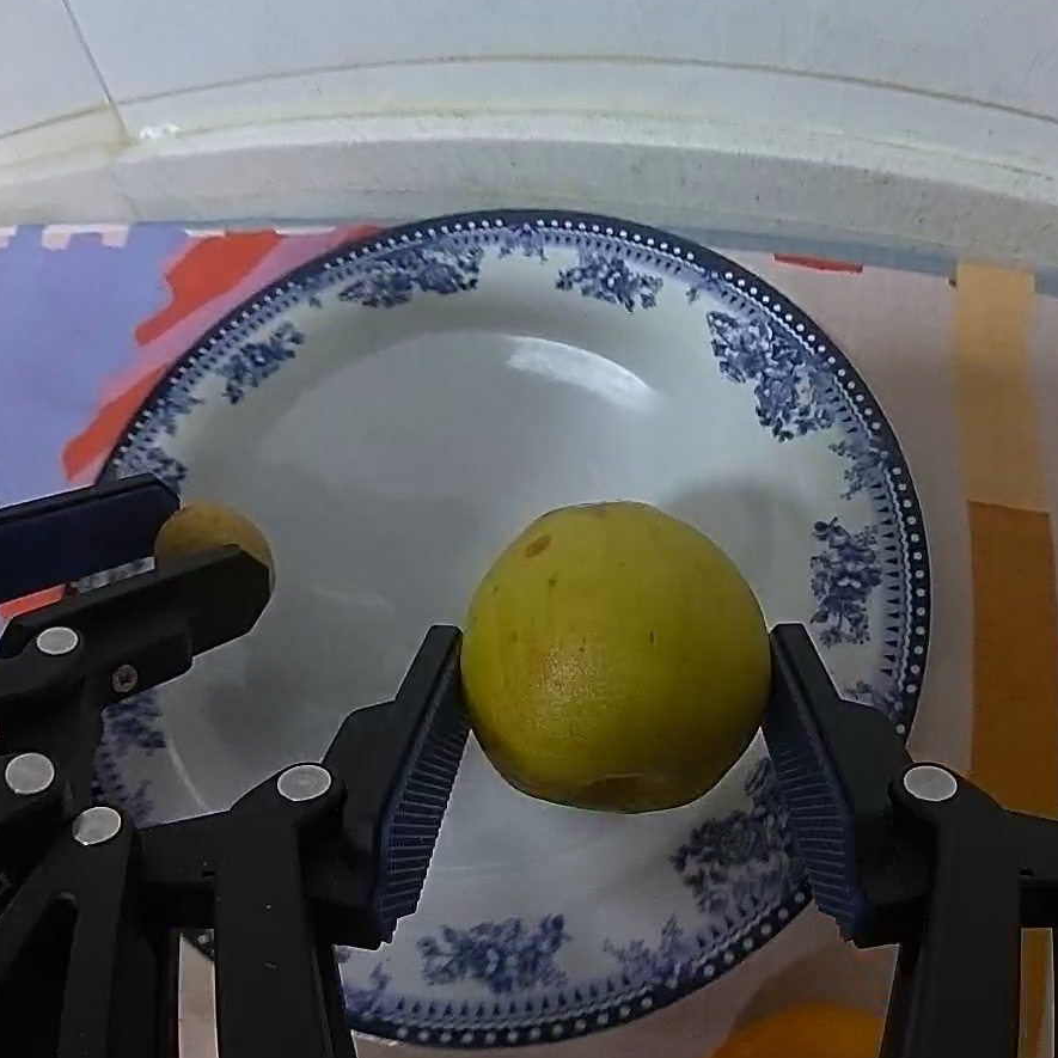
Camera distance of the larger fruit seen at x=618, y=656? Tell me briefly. The larger fruit seen at x=618, y=656 has a depth from the camera of 98 millimetres.
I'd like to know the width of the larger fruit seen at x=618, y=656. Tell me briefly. Edge to edge, the larger fruit seen at x=618, y=656 spans 47 millimetres.
